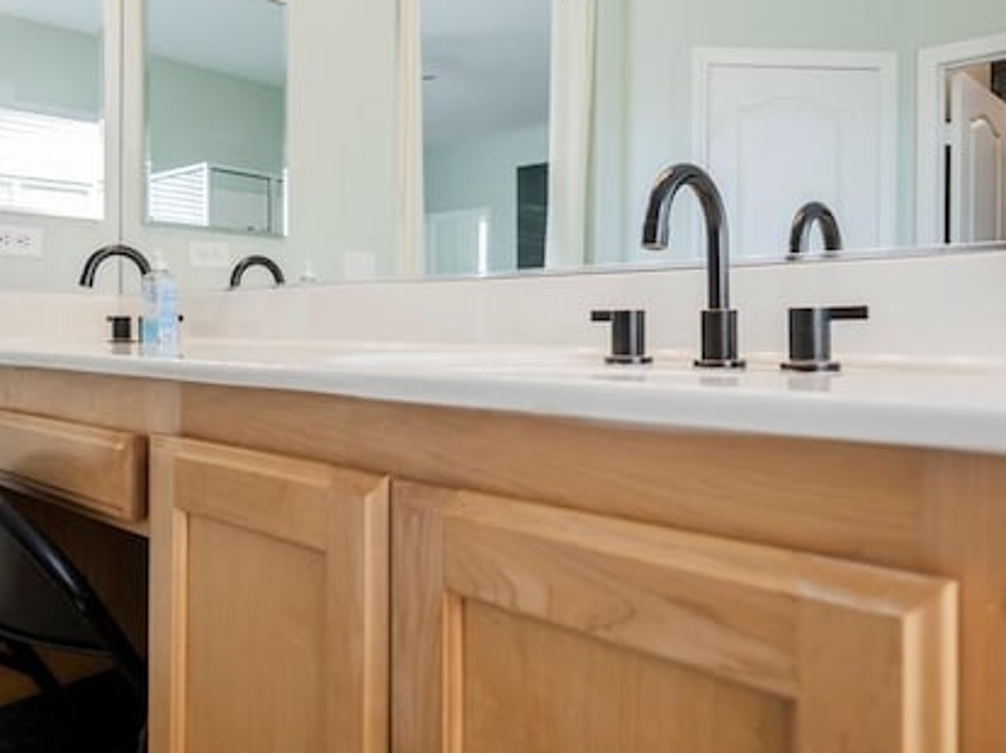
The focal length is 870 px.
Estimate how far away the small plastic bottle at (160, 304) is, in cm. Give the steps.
Edge pixels: (160, 264), (160, 354)
Physical size ≈ 18.9 cm
Size in the image = 354 − 264 = 90 px
Distance = focal length × physical size / size in the image = 870 × 18.9 / 90 = 182.7 cm
